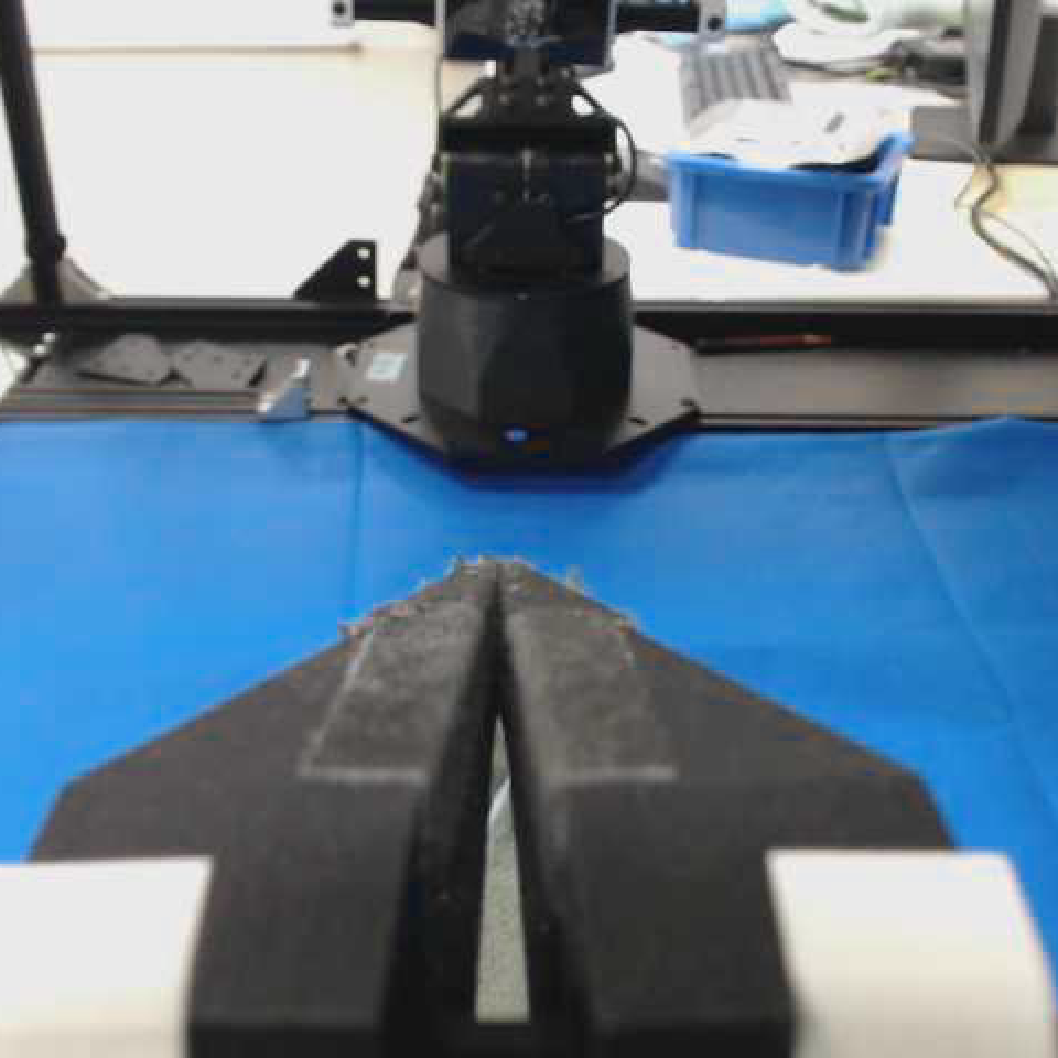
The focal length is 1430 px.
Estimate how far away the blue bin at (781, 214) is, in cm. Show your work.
Real size ~ 18.0 cm
Edges: (672, 220), (894, 200)
Size in pixels = sqrt((894 - 672)**2 + (220 - 200)**2) = 223 px
Distance from the camera = focal length * real size / size in pixels = 1430 * 18.0 / 223 = 115.4 cm
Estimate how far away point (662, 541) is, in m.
0.72
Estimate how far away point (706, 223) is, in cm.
118.3
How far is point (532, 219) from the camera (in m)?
0.74
